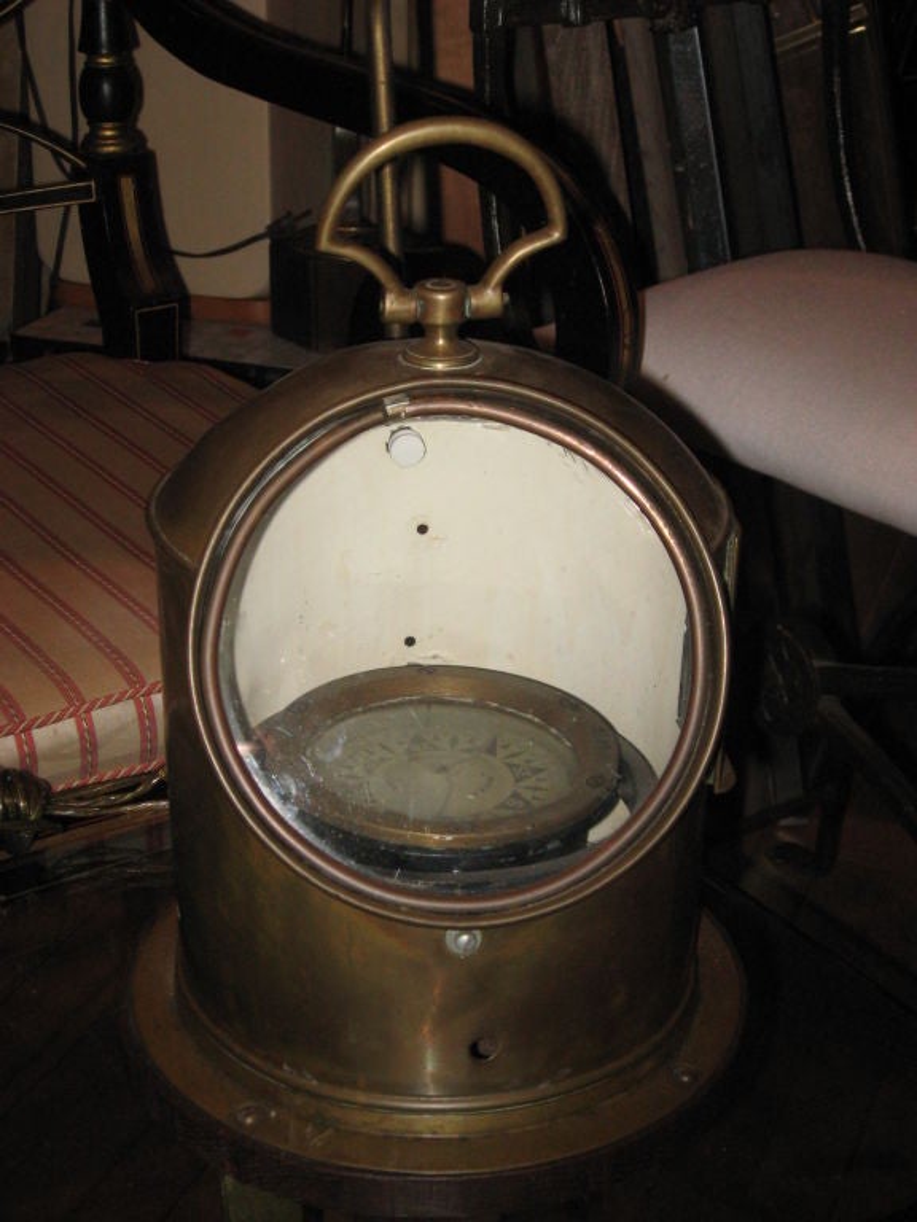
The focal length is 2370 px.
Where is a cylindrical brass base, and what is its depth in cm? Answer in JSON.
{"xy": [427, 1122], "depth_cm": 78.2}
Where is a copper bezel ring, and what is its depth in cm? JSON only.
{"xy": [632, 486], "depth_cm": 75.6}
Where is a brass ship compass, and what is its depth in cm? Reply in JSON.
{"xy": [435, 756], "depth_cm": 85.3}
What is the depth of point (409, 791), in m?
0.833
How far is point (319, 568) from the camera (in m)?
0.869
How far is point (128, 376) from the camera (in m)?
1.203
